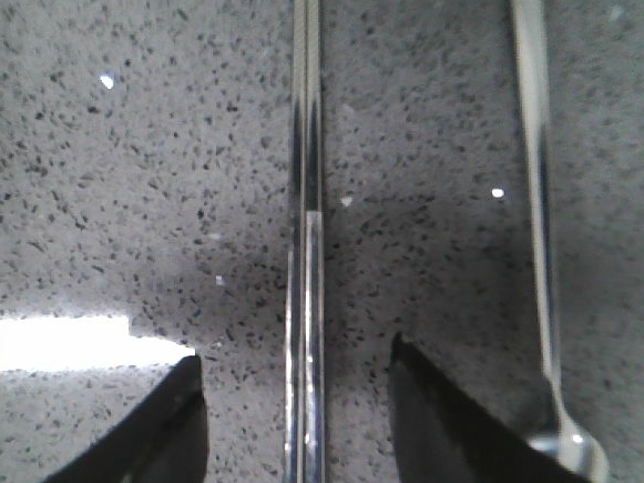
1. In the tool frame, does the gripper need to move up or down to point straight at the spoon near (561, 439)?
Shift down.
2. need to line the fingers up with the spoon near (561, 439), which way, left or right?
The spoon near (561, 439)? right.
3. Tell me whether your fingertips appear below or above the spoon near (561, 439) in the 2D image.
In the 2D image, the fingertips are above the spoon near (561, 439).
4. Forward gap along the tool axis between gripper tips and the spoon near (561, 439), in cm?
About 4 cm, forward only.
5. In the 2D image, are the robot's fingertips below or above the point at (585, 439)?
In the 2D image, the robot's fingertips are above the point at (585, 439).
